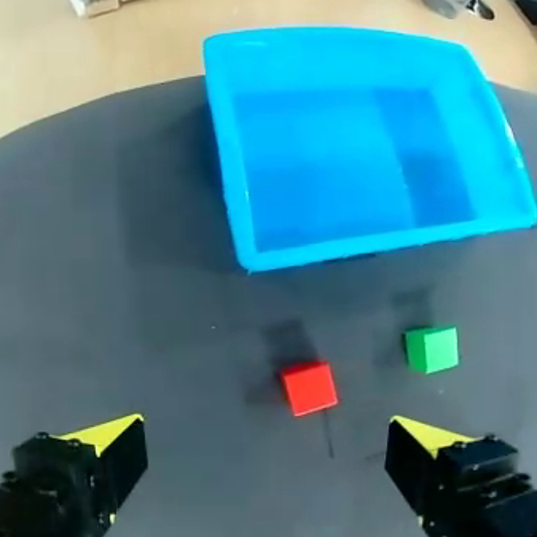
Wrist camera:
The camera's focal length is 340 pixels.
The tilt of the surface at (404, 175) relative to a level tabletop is 1 deg.
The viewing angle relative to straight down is 9 deg.
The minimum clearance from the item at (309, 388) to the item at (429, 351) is 0.067m.
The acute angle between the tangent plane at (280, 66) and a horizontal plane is 86 deg.
